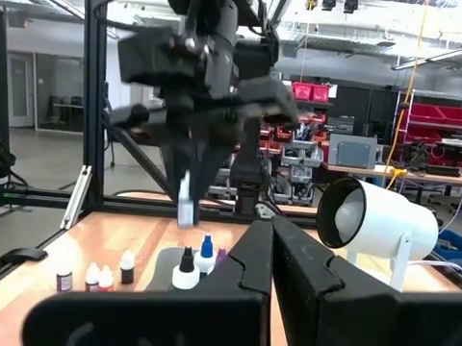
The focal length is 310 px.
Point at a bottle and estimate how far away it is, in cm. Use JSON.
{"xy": [186, 208], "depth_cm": 27.6}
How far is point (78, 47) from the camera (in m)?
4.66
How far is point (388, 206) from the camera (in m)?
0.43
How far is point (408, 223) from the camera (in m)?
0.43
